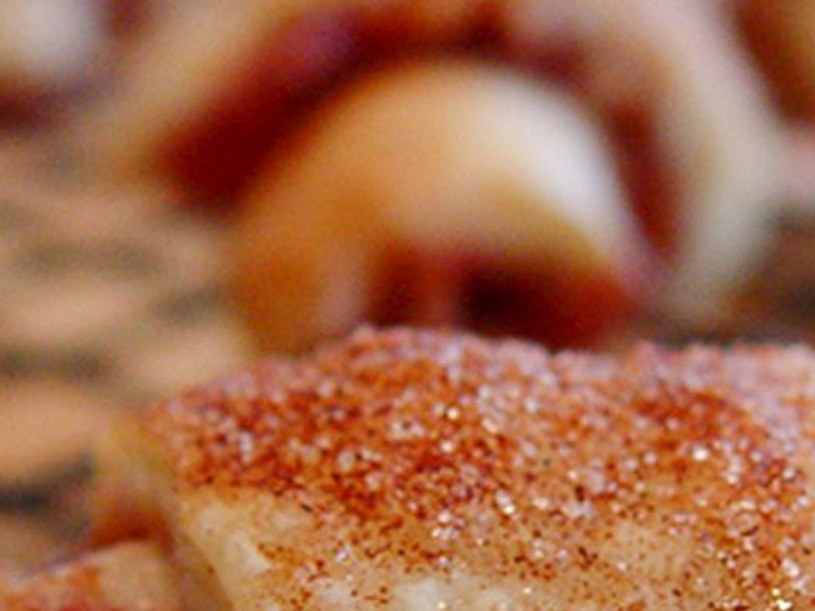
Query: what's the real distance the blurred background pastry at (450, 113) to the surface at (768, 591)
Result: 82 millimeters
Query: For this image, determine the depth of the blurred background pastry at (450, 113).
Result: 183 millimeters
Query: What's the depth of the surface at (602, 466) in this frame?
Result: 110 millimeters
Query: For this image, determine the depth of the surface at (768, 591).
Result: 106 millimeters
